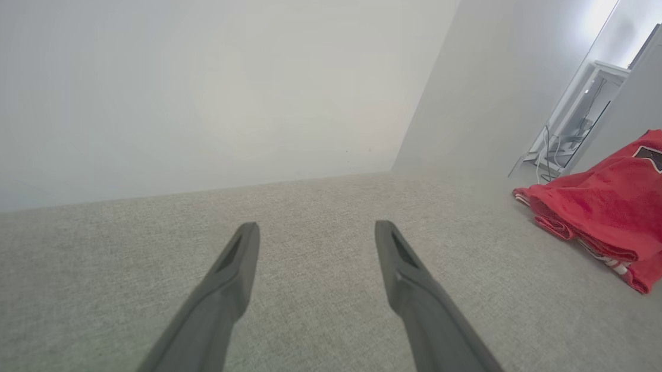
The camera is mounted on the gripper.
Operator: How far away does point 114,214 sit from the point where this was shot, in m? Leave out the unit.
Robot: 0.203
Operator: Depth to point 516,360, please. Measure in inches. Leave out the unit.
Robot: 6.9
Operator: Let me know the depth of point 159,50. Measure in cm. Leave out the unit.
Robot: 33.4
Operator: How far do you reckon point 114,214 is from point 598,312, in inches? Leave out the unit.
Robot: 16.0
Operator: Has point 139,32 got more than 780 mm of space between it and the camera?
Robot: no
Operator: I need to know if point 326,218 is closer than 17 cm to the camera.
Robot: no
